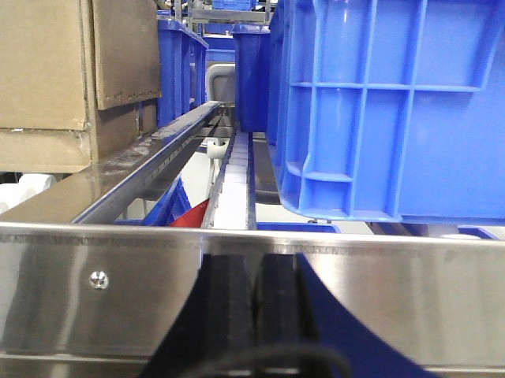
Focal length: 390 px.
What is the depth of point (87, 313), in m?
0.189
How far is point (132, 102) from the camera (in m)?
0.441
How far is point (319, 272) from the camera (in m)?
0.194
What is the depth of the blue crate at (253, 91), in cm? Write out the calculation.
Real size ≈ 16.8 cm
Edge pixels: (251, 25), (255, 131)
Apparent size = √((255 - 251)² + (131 - 25)²) = 106 px
Distance = focal length × real size / apparent size = 390 × 16.8 / 106 = 61.8 cm
